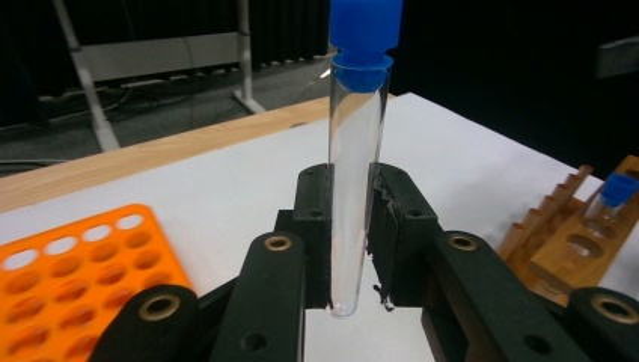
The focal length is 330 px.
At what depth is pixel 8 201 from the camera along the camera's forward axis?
344 millimetres

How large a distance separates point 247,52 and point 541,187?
1.620 metres

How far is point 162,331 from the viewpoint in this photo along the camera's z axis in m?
0.051

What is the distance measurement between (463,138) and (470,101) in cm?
66.0

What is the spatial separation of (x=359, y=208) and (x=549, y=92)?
1026 mm

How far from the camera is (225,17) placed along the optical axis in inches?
78.68

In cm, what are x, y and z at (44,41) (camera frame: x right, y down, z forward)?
(-136.0, -69.3, 160.6)

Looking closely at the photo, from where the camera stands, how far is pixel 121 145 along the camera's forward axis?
1490 millimetres

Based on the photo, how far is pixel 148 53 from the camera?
1508 mm

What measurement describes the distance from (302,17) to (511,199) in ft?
7.599

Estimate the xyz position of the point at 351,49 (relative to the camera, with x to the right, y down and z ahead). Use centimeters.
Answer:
(0.6, -2.5, 6.1)

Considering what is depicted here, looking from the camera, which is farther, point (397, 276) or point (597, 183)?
point (597, 183)

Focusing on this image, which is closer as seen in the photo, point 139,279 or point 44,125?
point 139,279

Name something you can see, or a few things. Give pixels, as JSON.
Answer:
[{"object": "clear tube", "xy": [354, 187]}]

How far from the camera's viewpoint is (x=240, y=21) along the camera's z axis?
164.1 centimetres

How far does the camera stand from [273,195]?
0.368 m

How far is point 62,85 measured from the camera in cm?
174.8

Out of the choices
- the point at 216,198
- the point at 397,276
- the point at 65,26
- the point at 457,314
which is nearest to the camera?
the point at 457,314
